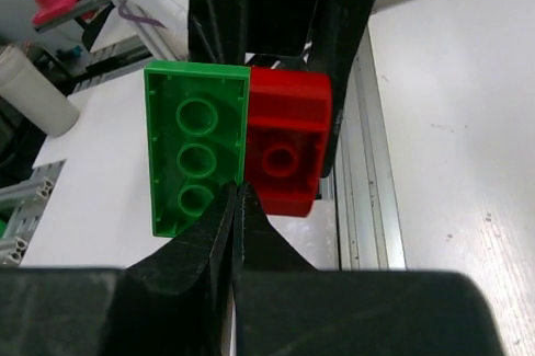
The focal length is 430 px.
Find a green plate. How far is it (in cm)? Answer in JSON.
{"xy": [193, 161], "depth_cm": 14.7}
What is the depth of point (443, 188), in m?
0.45
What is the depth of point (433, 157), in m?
0.48
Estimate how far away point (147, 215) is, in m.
0.61
